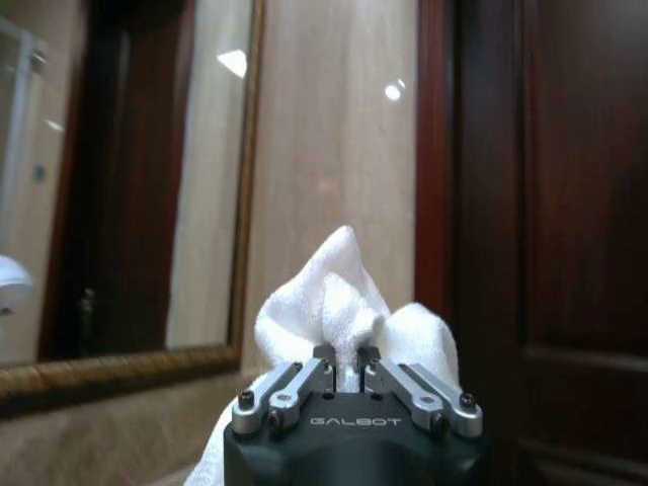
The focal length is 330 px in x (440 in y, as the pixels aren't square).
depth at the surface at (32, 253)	1338 millimeters
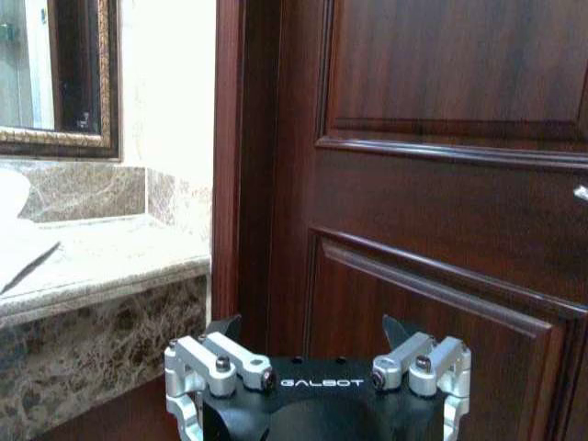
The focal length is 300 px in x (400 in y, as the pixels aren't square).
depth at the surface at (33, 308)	467 millimeters
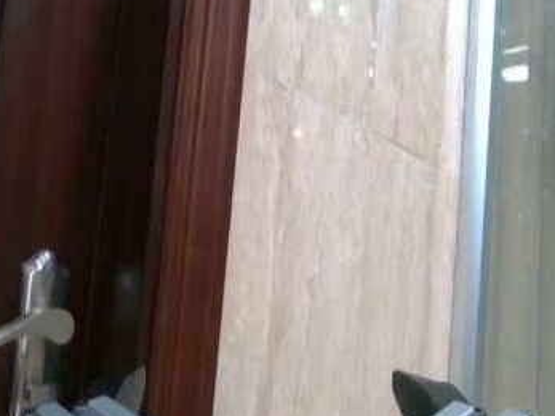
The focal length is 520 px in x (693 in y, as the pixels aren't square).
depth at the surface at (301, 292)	594 millimeters
